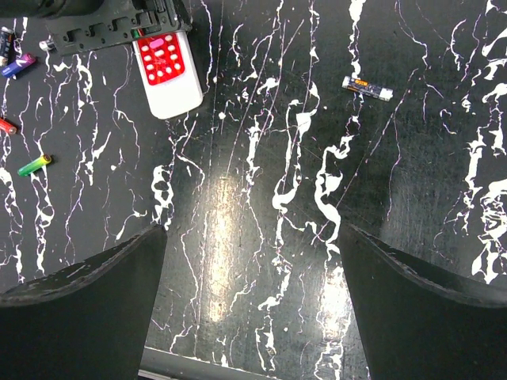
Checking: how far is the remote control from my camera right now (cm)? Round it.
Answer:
30
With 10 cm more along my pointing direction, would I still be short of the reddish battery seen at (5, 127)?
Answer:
yes
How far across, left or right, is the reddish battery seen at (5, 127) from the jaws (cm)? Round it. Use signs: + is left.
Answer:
29
